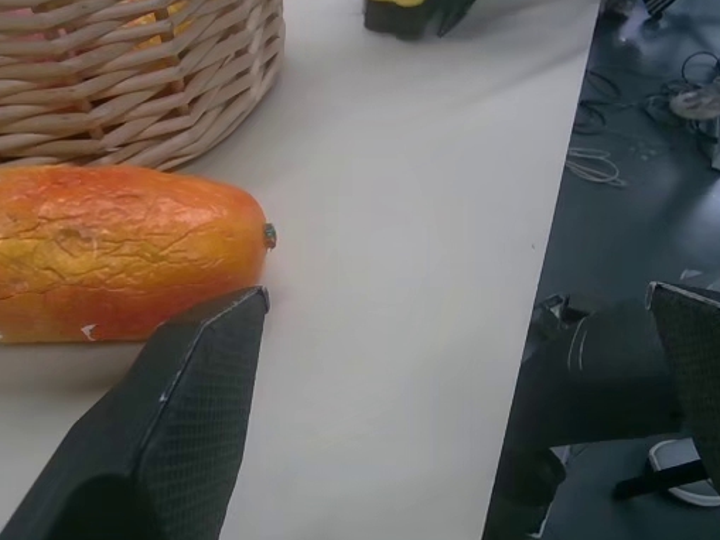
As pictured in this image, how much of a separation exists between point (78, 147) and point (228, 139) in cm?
6.9

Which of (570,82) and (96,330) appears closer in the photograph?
(96,330)

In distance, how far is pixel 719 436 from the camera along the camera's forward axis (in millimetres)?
77

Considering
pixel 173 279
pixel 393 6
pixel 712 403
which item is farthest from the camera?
pixel 393 6

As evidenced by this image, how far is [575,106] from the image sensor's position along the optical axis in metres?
0.29

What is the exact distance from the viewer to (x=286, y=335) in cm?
19.1

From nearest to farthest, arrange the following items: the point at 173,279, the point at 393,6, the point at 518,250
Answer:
1. the point at 173,279
2. the point at 518,250
3. the point at 393,6

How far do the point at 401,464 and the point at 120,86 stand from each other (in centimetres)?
14.8

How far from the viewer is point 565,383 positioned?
0.40 metres

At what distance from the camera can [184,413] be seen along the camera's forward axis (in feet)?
0.22

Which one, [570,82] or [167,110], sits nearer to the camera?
[167,110]

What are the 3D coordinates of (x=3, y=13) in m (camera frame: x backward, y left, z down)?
(-0.158, 0.098, -0.071)

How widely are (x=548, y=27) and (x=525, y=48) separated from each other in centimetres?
3.5

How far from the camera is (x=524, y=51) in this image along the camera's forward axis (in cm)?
32.3

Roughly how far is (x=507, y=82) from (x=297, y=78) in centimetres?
11.4

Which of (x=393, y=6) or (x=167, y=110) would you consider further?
(x=393, y=6)

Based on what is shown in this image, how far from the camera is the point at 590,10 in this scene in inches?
14.38

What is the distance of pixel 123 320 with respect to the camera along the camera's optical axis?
0.16 meters

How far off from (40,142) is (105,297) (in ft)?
0.23

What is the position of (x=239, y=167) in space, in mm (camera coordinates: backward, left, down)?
(-239, 51, -44)

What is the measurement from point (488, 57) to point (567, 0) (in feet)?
0.36

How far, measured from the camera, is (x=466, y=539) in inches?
6.07

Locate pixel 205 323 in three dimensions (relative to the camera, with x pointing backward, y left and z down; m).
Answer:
(-0.078, 0.021, 0.007)
